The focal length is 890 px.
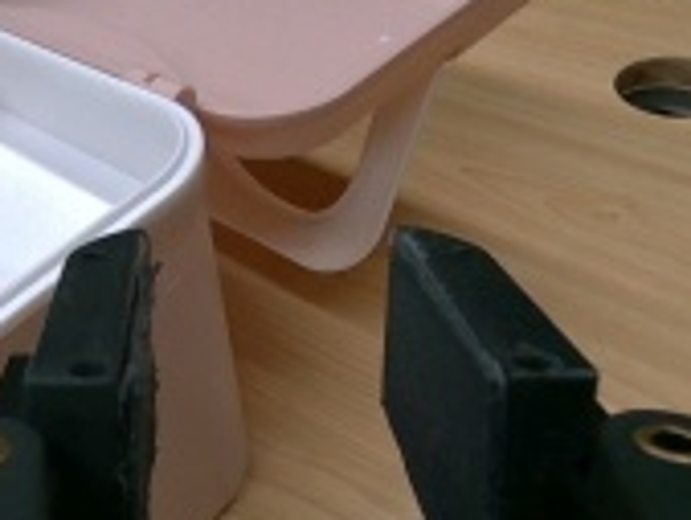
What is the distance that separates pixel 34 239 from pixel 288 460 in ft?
0.386

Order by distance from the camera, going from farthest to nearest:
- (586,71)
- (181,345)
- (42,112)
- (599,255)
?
(586,71) → (599,255) → (42,112) → (181,345)

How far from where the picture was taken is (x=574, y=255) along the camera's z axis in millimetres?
355

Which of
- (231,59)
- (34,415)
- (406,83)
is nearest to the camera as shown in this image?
(34,415)

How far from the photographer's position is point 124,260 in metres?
0.091

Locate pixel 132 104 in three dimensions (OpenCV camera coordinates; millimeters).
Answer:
(-54, -39, 218)

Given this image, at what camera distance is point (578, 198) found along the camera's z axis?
0.380 metres

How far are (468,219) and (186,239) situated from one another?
0.189m

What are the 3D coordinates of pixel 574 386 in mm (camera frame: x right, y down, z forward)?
(18, 10, 75)

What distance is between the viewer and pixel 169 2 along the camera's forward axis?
332 millimetres

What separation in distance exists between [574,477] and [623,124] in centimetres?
36.1

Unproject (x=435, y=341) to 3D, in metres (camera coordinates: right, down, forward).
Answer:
(0.008, 0.008, 0.087)

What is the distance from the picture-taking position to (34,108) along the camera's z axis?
0.248 metres

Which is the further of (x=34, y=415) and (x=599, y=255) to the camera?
(x=599, y=255)

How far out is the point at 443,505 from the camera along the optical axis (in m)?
0.088

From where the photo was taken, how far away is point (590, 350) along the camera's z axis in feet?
1.056

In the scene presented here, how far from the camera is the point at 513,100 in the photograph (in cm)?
43.2

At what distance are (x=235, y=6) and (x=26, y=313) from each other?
193mm

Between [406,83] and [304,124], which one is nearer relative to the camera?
[304,124]

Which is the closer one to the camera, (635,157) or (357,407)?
(357,407)

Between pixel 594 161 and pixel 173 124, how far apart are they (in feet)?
0.780

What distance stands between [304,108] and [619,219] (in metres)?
0.176

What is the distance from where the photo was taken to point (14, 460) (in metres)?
0.064
